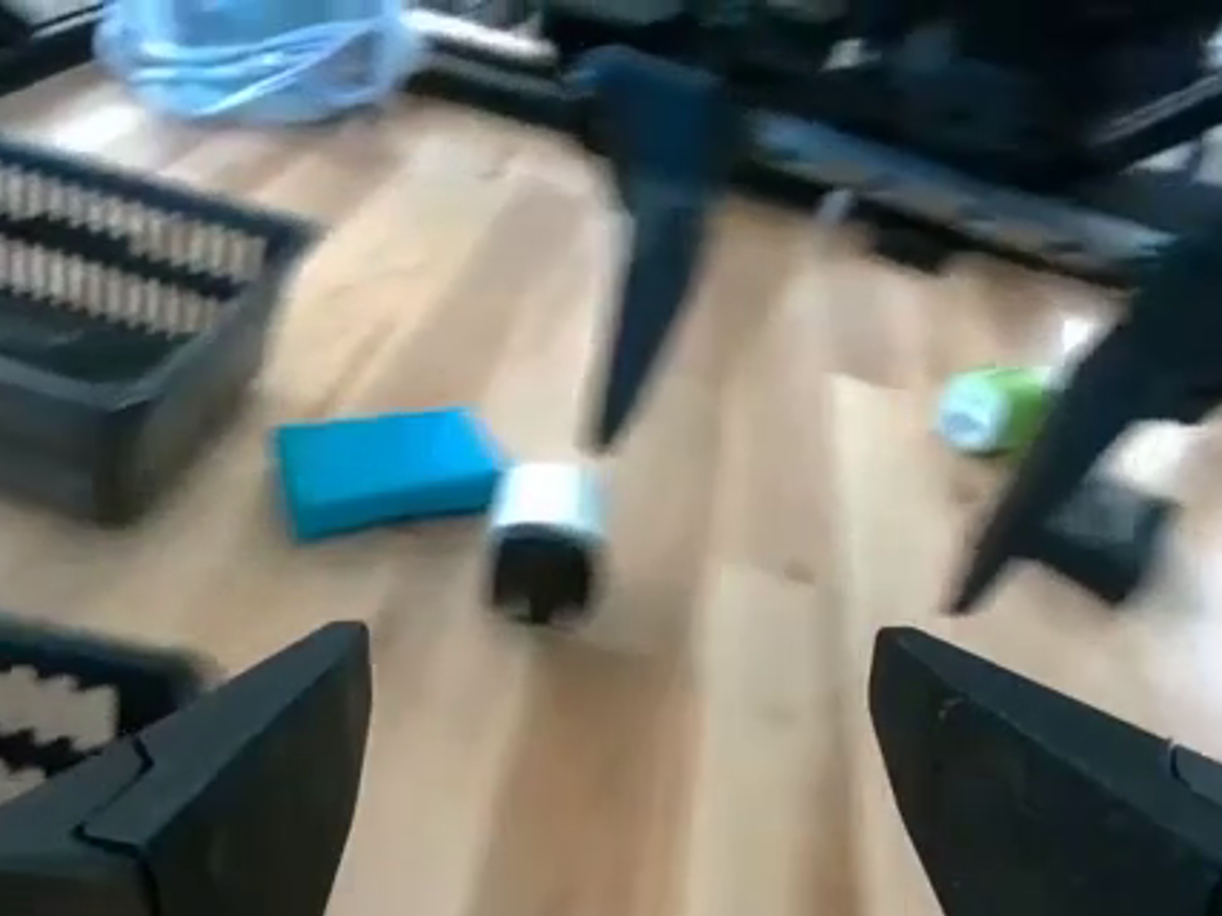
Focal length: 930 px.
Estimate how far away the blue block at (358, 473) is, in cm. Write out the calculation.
Actual size ≈ 6.5 cm
Edge pixels: (282, 485), (500, 453)
Size in pixels = √((500 - 282)² + (485 - 453)²) = 220 px
Distance from the camera = focal length × actual size / size in pixels = 930 × 6.5 / 220 = 27.5 cm
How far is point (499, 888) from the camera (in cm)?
19.7
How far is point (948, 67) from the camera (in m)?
0.178
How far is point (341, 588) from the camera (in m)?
0.252
